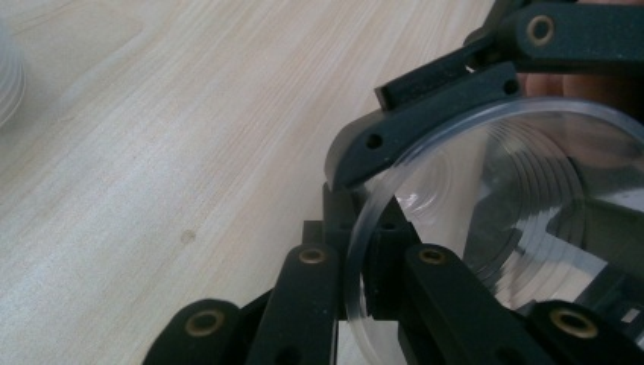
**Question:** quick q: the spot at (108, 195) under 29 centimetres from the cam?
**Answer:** Yep

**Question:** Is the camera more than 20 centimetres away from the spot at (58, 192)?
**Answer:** Nope

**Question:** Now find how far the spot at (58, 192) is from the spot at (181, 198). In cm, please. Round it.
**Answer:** 5 centimetres

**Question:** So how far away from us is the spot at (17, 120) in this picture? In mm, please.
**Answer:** 132 millimetres

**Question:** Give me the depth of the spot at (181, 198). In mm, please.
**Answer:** 151 millimetres

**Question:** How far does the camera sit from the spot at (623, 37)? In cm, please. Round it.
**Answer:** 7 centimetres

